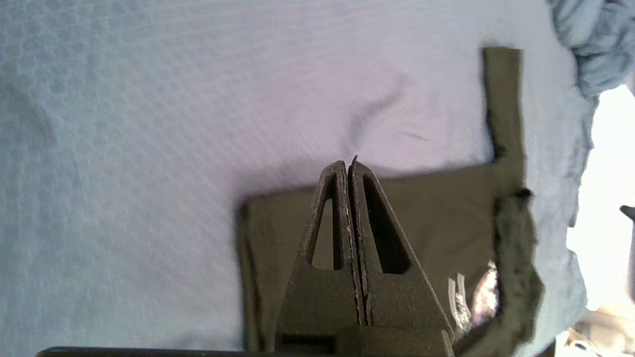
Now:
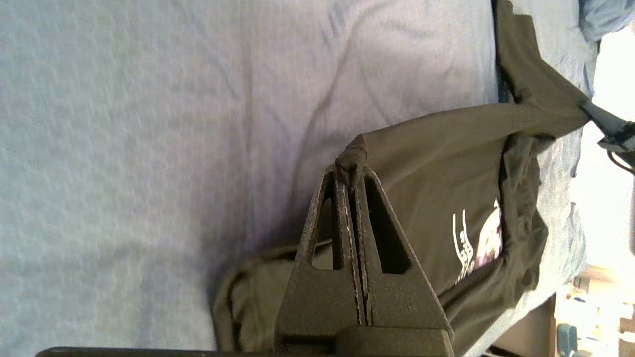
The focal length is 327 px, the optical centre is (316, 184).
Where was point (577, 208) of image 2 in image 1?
[576, 257]
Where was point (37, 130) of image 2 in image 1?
[135, 255]
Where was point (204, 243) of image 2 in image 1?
[244, 327]
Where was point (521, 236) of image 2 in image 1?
[517, 292]
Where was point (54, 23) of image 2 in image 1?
[154, 176]
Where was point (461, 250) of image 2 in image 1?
[459, 312]
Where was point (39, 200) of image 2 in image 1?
[130, 306]
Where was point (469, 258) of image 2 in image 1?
[467, 320]
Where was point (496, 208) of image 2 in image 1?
[493, 270]
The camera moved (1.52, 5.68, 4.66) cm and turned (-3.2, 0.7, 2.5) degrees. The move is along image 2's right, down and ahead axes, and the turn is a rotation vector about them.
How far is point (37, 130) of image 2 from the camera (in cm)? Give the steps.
Same point in image 1: (135, 255)
Lens distortion: small
Corrected for the turn = (135, 255) rotated by (3.2, -0.7, -2.5) degrees = (135, 244)
Parallax in y = 244 - 130 = 114 px
Pixels from centre = 244 - 184 = 60 px
Depth = (focal length * move down - pixels from centre * move ahead) / parallax = (327 * 5.68 - 60 * 4.66) / 114 = (1857.36 - 279.6) / 114 = 1577.76 / 114 = 13.8 cm
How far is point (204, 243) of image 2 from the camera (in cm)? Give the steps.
Same point in image 1: (244, 327)
Lens distortion: small
Corrected for the turn = (244, 327) rotated by (3.2, -0.7, -2.5) degrees = (247, 309)
Parallax in y = 309 - 243 = 66 px
Pixels from centre = 309 - 184 = 125 px
Depth = (focal length * move down - pixels from centre * move ahead) / parallax = (327 * 5.68 - 125 * 4.66) / 66 = (1857.36 - 582.5) / 66 = 1274.86 / 66 = 19.3 cm
